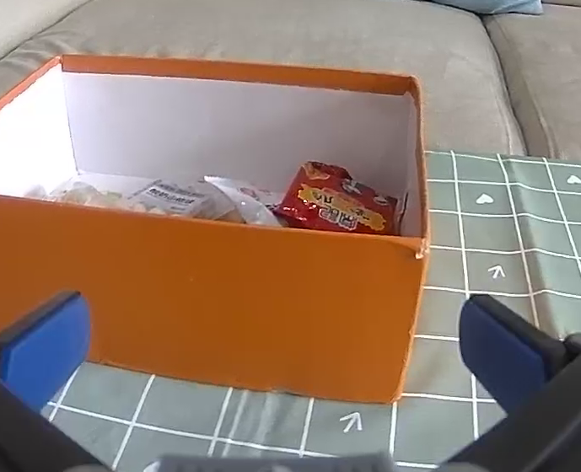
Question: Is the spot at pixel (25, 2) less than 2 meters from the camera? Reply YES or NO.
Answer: YES

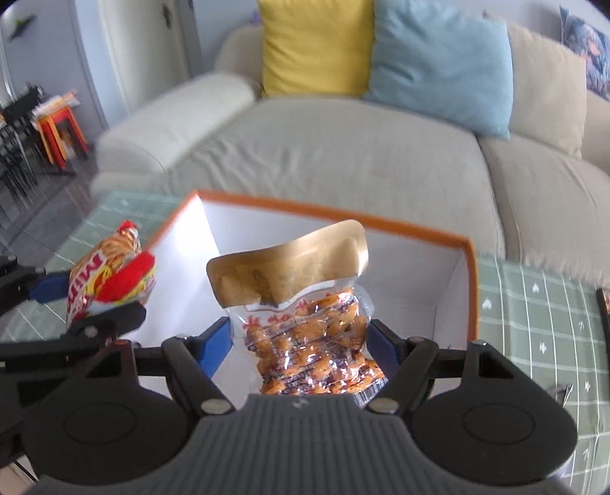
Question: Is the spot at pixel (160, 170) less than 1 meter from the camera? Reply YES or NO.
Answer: YES

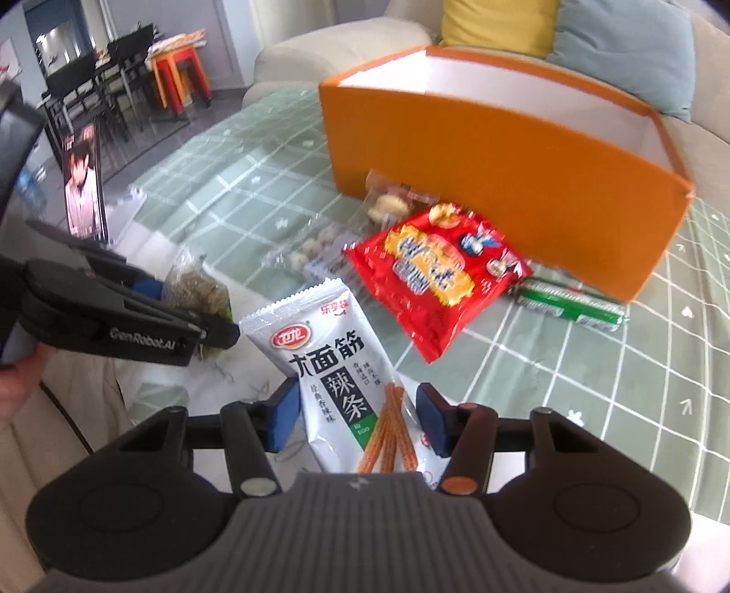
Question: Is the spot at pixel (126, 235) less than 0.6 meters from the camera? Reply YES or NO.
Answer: YES

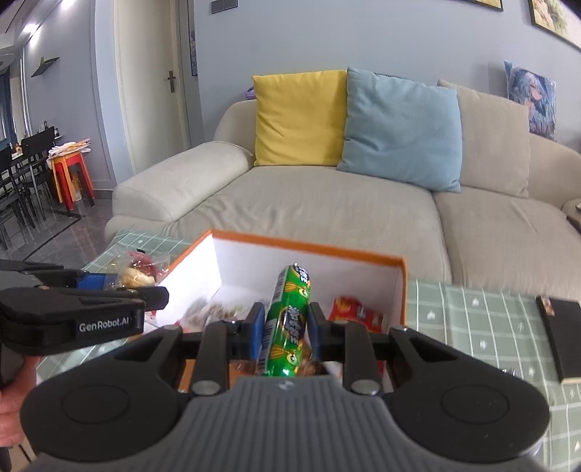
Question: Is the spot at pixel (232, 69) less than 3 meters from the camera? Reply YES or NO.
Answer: YES

